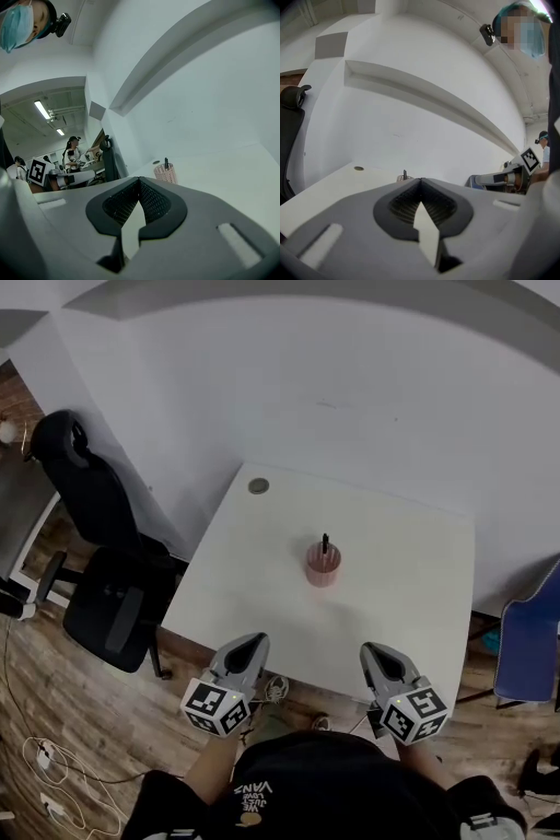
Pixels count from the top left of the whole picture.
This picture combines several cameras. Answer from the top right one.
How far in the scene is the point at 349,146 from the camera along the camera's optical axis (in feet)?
1.657

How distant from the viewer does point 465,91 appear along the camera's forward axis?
649mm

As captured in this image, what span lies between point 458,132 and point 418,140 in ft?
1.445

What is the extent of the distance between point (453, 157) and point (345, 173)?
2.851 feet

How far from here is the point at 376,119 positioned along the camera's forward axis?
0.576 meters

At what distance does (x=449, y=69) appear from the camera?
0.608 meters

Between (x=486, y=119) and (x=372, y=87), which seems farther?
(x=486, y=119)

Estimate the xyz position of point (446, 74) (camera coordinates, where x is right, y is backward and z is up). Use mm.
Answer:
(235, -591, 569)

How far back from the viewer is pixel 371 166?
0.548 meters

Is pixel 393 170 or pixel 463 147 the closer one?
pixel 393 170

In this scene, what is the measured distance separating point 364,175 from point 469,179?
1.032 meters

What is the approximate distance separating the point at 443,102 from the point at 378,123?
627mm

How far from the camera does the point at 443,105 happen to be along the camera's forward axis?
2.493 feet

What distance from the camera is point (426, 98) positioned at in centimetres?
70.6

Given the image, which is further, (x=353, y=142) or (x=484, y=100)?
(x=484, y=100)

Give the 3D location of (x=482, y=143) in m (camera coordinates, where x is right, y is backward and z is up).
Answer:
(0.840, -0.950, -0.056)

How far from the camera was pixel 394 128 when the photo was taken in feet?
2.027
